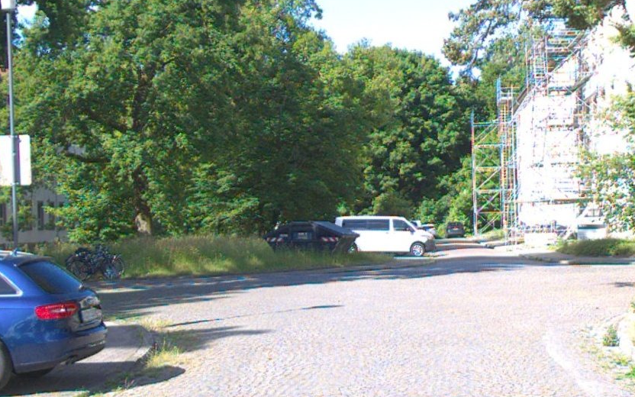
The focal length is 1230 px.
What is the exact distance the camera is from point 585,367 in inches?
534

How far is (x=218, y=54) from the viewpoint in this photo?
62.8m

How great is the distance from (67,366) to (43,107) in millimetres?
51016

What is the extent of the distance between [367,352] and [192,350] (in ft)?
10.5

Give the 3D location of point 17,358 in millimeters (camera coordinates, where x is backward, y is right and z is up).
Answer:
(-13032, -3081, -1579)

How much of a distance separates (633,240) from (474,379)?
36.6 m

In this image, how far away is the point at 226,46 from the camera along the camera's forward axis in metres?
63.3

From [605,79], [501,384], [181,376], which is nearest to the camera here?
[501,384]

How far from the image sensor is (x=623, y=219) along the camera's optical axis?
4918 cm

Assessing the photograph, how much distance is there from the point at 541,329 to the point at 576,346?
2334 millimetres

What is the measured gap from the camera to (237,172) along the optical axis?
256ft

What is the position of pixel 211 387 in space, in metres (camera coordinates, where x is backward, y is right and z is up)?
(-13.43, -1.13, -1.94)

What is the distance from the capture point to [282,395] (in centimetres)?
1215

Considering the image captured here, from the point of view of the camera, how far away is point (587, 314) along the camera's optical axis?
20655 mm

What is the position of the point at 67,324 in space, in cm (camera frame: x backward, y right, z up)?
(-1322, -261, -127)

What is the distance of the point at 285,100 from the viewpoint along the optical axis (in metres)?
77.7

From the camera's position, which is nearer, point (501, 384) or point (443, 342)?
point (501, 384)

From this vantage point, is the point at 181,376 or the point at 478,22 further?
the point at 478,22

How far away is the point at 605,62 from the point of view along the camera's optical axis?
61.1 m

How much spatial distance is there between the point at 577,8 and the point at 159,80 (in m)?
41.1

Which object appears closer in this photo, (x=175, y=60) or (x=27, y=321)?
(x=27, y=321)

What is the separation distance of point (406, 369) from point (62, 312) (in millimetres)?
3793

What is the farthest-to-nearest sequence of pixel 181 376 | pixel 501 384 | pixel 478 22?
pixel 478 22, pixel 181 376, pixel 501 384
